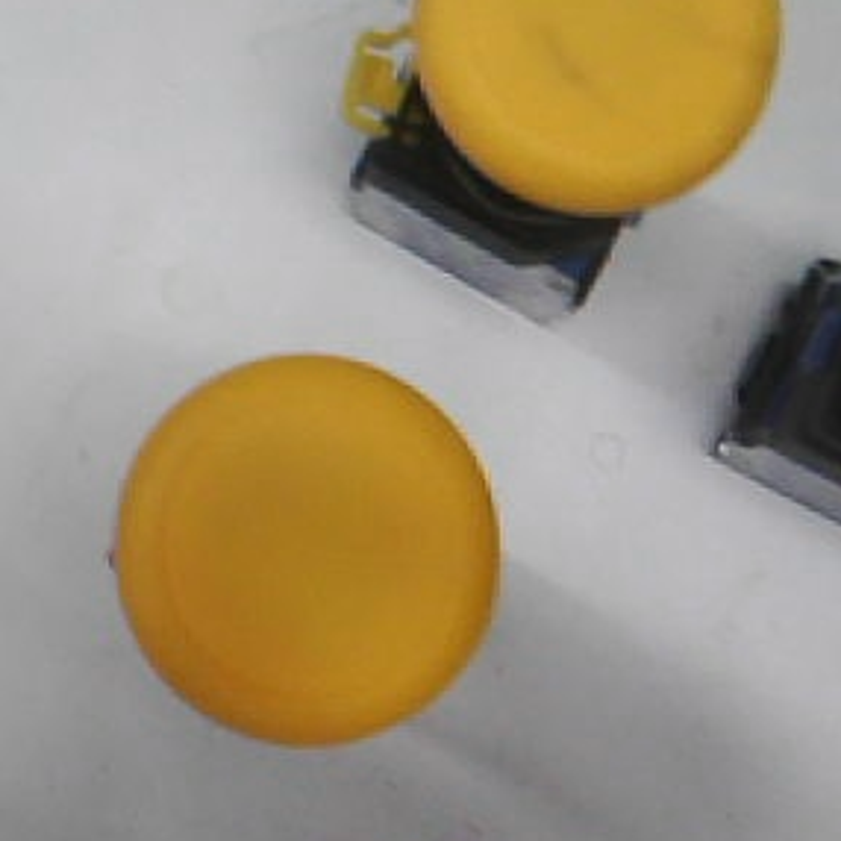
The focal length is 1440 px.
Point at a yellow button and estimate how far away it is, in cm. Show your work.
Location: (304, 516)
Opposite edges: (308, 357), (308, 742)
Size in pixels = 742 − 357 = 385 px
Actual size ≈ 3.8 cm
Depth = focal length × actual size / size in pixels = 1440 × 3.8 / 385 = 14.2 cm
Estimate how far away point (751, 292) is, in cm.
22.4
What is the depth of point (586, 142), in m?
0.15
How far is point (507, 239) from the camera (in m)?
0.19
